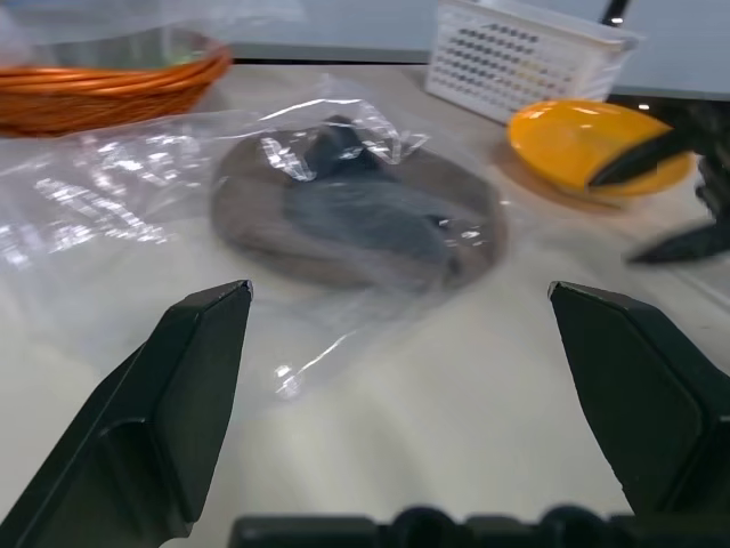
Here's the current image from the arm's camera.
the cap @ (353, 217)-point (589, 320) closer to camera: point (589, 320)
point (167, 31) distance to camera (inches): 17
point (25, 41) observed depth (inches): 12
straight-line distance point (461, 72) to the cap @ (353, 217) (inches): 17
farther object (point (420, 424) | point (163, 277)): point (163, 277)
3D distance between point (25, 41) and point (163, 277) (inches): 8
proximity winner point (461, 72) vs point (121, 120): point (121, 120)
